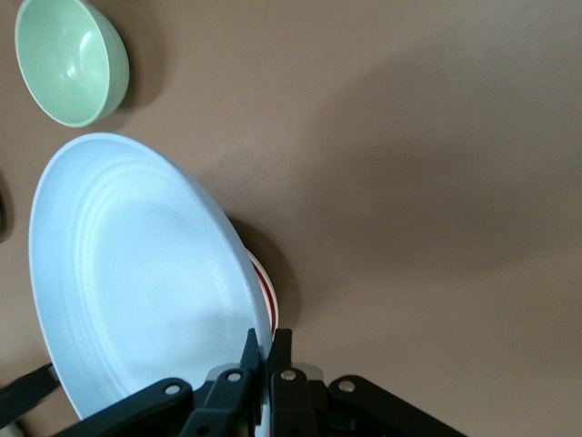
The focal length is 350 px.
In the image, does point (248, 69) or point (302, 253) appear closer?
point (248, 69)

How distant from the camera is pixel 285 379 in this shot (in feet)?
0.377

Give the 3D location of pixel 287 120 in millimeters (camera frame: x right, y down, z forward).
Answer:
(-5, -98, 347)

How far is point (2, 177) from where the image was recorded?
1.829 ft

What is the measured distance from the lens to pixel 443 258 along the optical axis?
33.1cm

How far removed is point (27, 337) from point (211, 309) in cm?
71.7

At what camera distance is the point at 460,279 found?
0.331 metres

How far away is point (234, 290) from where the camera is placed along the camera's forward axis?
175 millimetres

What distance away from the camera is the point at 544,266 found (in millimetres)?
301

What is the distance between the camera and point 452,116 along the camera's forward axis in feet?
0.963

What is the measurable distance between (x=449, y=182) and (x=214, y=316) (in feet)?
0.766

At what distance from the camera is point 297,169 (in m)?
0.358

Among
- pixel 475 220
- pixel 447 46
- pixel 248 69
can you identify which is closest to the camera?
pixel 447 46

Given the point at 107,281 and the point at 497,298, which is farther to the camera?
the point at 497,298

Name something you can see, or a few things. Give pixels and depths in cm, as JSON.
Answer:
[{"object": "light blue plate", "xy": [136, 282], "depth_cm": 21.3}, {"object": "mint-green bowl", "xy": [70, 59], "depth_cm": 40.0}]

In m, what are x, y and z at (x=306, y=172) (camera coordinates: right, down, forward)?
(0.014, -0.048, 0.356)

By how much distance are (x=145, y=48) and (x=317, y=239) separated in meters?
0.279

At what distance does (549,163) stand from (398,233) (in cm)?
13.3
